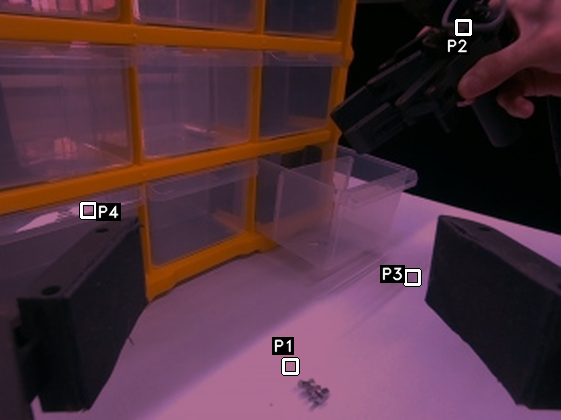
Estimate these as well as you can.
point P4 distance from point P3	31.3 centimetres
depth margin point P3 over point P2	12.6 centimetres
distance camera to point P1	27.2 centimetres
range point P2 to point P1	27.0 centimetres
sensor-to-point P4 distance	24.7 centimetres
